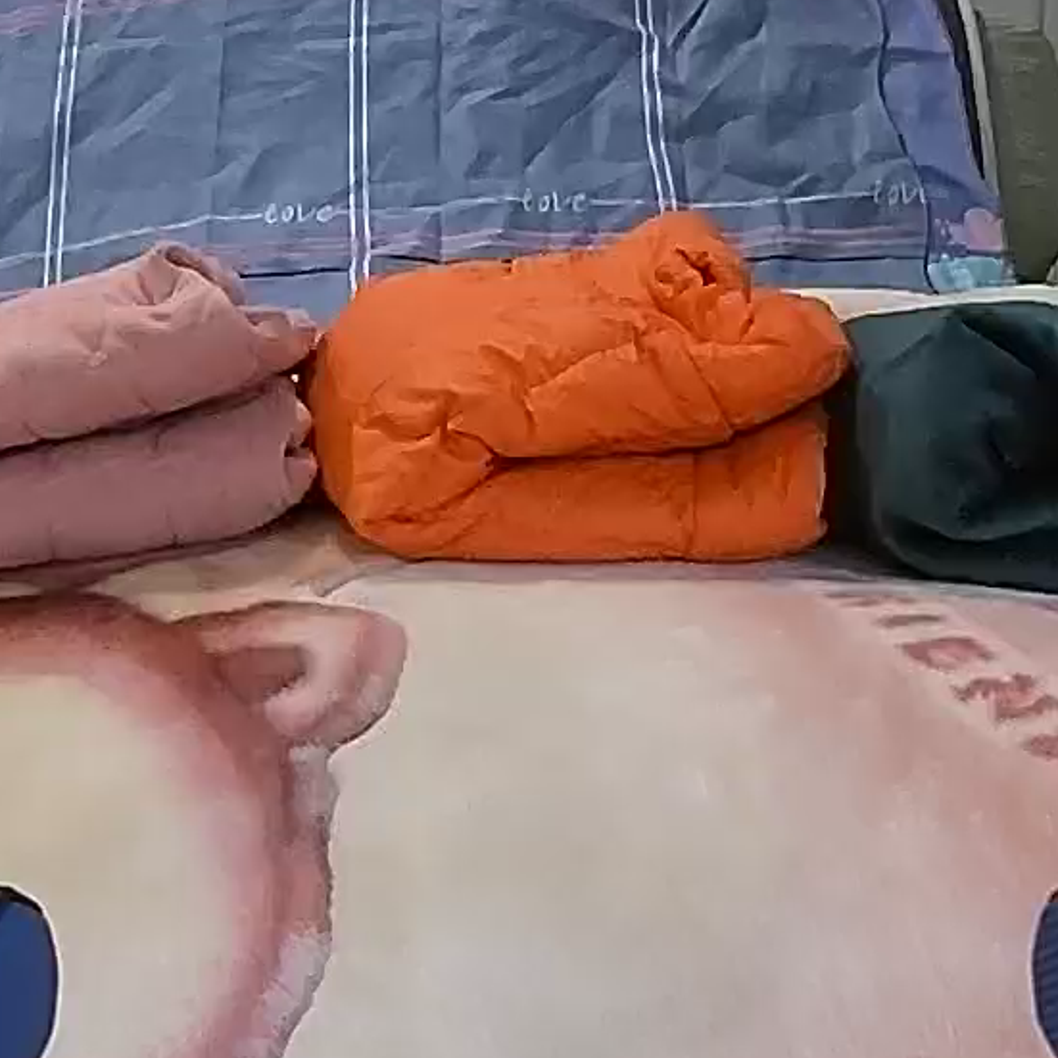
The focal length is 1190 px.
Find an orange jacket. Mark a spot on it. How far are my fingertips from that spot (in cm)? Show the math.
Where the fingertips would meet: pixel (561, 888), depth ≈ 12.9 cm
Orange jacket: pixel (580, 411), depth ≈ 48.2 cm
Ahead = object depth - fingertip depth = 48.2 - 12.9 = 35.3 cm
Right of the fingertips ≈ 1.1 cm
Down from the fingertips ≈ -9.7 cm
Straight-line distance = sqrt(ahead^2 + right^2 + down^2) = sqrt(35.3^2 + 1.1^2 + (-9.7)^2) = 36.6 cm
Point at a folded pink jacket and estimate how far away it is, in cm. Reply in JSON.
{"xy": [73, 440], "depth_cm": 48.7}
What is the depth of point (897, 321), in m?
0.522
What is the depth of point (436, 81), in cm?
113.8
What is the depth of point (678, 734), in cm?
38.6
